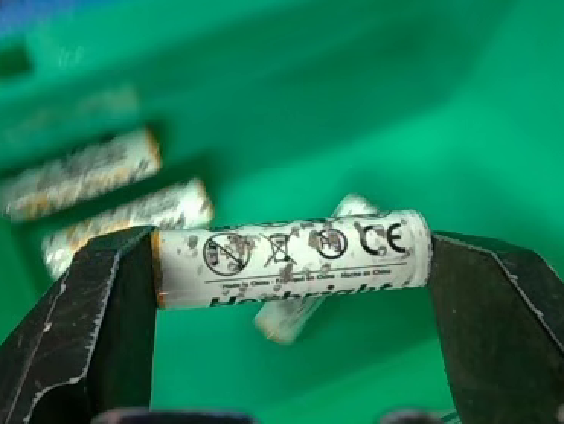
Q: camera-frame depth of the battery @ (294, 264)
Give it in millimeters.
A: about 106 mm
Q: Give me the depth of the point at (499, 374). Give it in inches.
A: about 3.2 in
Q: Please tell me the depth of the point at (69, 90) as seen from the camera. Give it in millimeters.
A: about 103 mm
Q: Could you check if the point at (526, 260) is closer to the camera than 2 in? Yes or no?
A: no
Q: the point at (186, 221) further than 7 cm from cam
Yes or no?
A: yes
